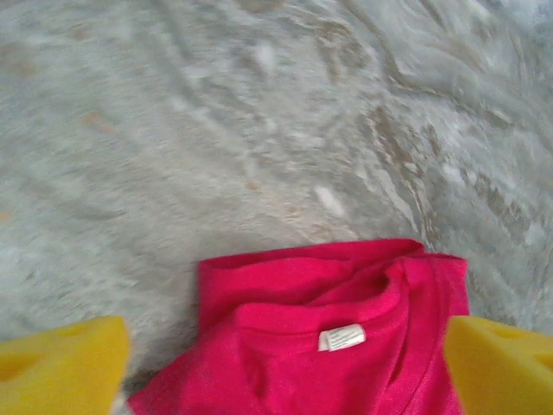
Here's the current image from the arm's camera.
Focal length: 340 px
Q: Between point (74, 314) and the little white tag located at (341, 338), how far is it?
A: 15.3 centimeters.
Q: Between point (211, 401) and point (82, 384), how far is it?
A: 12.0 centimeters.
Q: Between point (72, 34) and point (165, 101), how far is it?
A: 5.5 centimeters.
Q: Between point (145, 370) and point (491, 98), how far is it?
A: 41.3 centimeters.
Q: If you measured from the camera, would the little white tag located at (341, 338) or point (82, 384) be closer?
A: Point (82, 384).
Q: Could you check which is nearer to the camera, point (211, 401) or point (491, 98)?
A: Point (211, 401).
